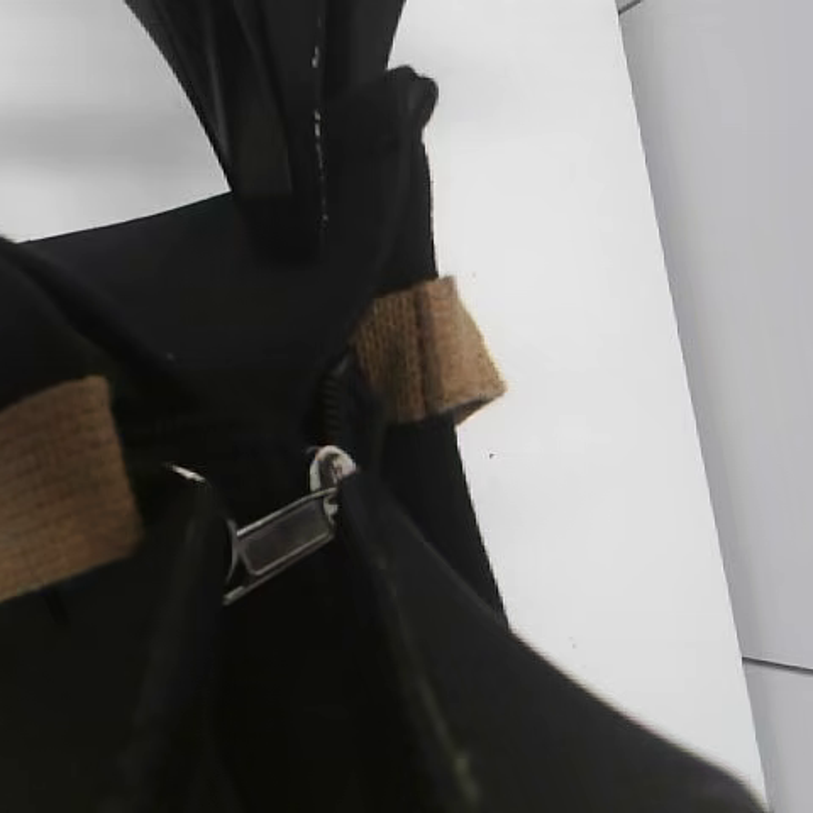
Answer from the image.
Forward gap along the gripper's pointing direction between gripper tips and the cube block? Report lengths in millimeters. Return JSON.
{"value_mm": null}

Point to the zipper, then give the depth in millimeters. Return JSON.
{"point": [329, 397], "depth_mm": 147}

